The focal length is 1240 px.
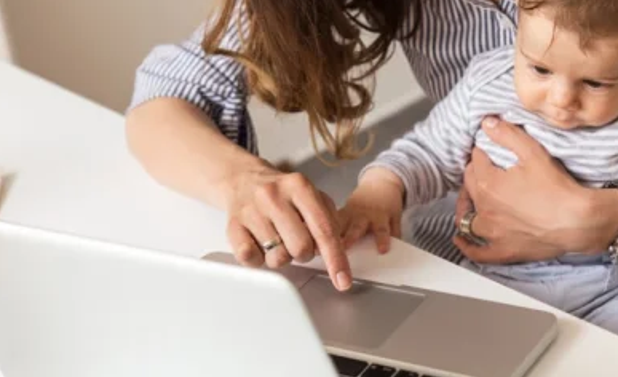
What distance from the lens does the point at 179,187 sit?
1240mm

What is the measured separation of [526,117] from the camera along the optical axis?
1227 millimetres

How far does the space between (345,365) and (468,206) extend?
39 cm

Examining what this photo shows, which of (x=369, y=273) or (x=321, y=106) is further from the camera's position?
(x=321, y=106)

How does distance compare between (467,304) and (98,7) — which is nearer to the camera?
(467,304)

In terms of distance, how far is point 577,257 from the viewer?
1239 mm

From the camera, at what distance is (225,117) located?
139 cm

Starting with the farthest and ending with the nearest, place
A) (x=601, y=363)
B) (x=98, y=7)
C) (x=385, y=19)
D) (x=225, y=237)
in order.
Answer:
(x=98, y=7) → (x=385, y=19) → (x=225, y=237) → (x=601, y=363)

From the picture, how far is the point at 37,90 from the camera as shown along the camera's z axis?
1469mm

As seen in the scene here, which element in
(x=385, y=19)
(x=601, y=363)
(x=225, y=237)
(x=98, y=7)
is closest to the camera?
(x=601, y=363)

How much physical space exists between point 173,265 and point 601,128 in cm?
57

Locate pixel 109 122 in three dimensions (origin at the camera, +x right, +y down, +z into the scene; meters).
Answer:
(-0.22, -0.07, 1.39)

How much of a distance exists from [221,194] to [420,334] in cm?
30

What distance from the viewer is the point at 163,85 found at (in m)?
1.40

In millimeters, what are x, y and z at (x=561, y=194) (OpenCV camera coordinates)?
(244, 5, 1195)

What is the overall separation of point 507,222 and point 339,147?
253mm

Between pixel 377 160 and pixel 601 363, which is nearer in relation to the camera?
pixel 601 363

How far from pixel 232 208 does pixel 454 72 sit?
1.28 ft

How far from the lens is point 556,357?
0.95 metres

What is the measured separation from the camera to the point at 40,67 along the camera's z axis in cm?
233

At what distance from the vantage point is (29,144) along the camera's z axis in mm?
1366

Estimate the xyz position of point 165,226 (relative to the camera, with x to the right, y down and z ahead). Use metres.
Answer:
(-0.14, 0.04, 1.20)

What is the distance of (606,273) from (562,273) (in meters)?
0.05
